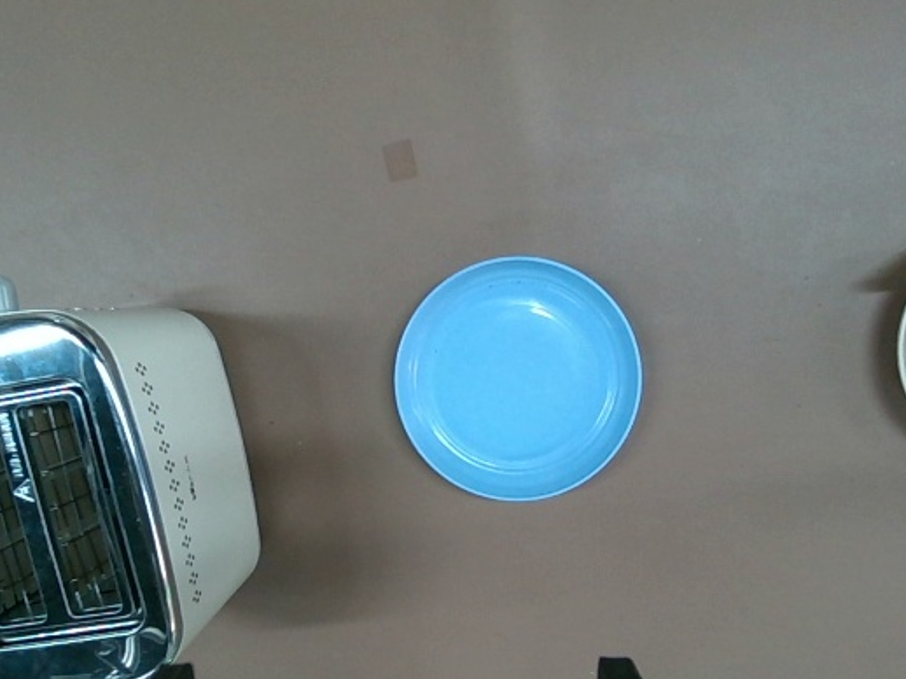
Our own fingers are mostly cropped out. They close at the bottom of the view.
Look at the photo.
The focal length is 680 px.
### For the plate @ (518, 357), what's the left/right correction for the gripper? A rough figure will do. Reply in plain English.
To line the gripper up with the plate @ (518, 357), it needs to move 7 cm to the right.

### Distance the end effector must still advance to draw level with the plate @ (518, 357)? A rough figure will do. Reply in plain English.
The along-axis distance from the fingertips to the plate @ (518, 357) works out to 40 cm.

### Where does the plate @ (518, 357) lie vertically with respect to the gripper's line of approach, according to the wrist camera? A rough figure will do. Reply in plain English.
Viewed through the wrist-mounted camera, the plate @ (518, 357) is displaced vertically from the gripper's boresight by 8 cm up.

